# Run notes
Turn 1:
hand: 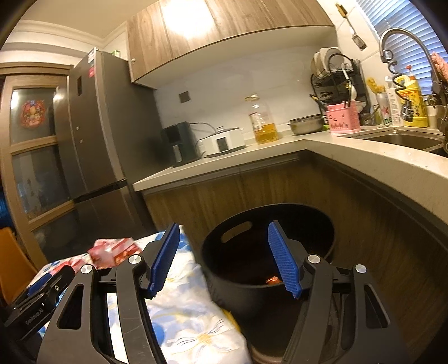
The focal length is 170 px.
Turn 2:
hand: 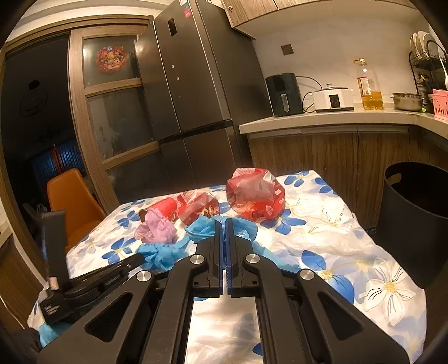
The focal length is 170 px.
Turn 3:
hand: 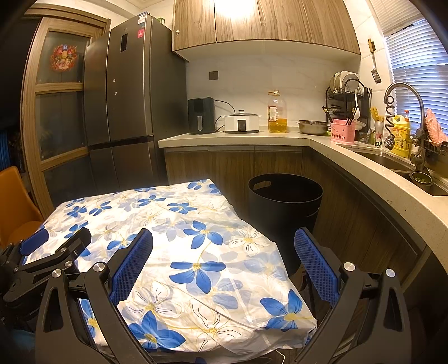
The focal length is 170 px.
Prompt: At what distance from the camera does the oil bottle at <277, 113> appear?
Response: Approx. 121.4 cm.

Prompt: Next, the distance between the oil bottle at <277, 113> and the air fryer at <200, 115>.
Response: Approx. 59.8 cm.

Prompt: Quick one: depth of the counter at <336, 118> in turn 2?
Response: Approx. 62.4 cm.

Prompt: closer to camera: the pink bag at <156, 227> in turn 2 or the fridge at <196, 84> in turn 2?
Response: The pink bag.

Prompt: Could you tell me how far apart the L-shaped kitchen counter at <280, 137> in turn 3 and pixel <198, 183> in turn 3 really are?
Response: Approx. 55.5 cm.

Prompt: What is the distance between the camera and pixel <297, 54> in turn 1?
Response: Approx. 102.8 cm.

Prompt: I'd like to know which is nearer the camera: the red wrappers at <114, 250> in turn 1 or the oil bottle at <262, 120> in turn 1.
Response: The red wrappers.

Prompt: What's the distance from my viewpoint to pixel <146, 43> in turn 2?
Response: Approx. 92.2 cm.

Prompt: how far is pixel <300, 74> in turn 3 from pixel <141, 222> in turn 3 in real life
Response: Approx. 164.3 cm.

